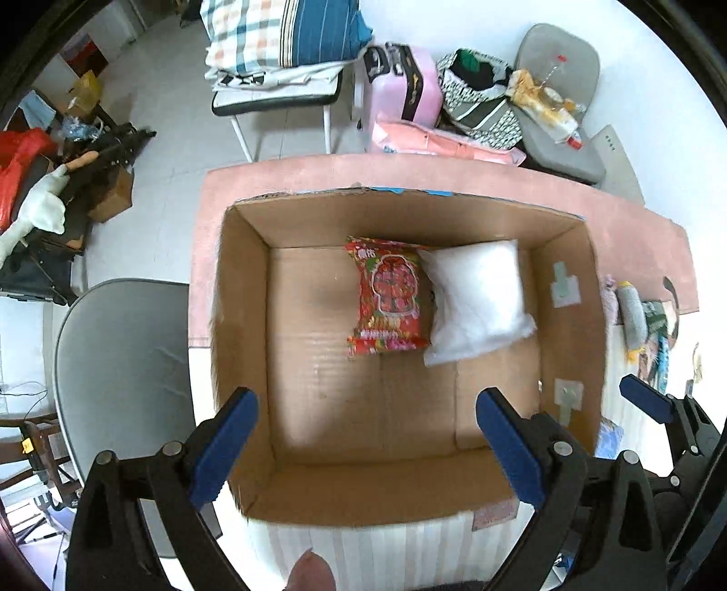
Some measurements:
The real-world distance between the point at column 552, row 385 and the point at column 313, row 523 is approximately 30 centimeters.
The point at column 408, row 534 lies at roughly 27 centimeters from the camera.
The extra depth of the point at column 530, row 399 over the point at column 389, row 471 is 4 centimeters.
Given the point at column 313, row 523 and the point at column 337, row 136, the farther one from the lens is the point at column 337, row 136.
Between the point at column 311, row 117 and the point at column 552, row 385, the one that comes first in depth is the point at column 552, row 385.
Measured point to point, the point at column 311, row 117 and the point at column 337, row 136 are 20 centimeters apart.
